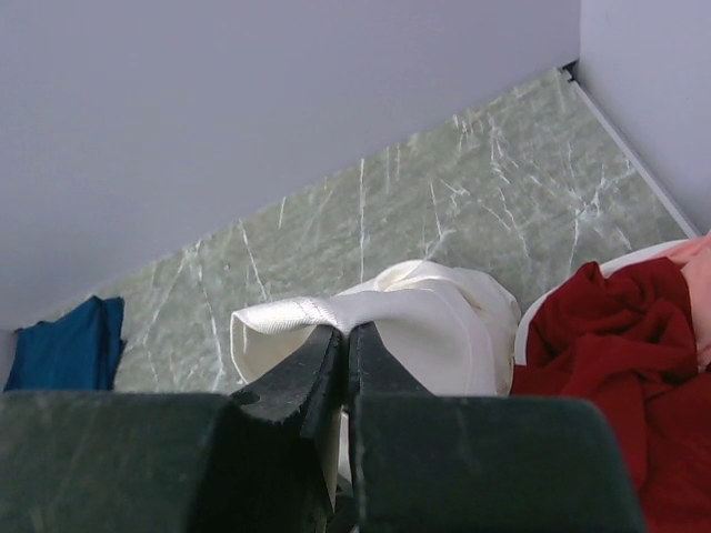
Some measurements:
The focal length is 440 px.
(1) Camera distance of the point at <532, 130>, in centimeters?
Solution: 62.5 centimeters
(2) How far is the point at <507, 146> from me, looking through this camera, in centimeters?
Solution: 63.0 centimeters
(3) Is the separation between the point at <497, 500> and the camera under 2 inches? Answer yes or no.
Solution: Yes
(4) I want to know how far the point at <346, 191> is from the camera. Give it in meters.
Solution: 0.706 meters
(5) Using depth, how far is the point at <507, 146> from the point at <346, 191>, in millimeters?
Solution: 254 millimeters
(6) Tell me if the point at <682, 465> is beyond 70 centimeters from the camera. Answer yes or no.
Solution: No
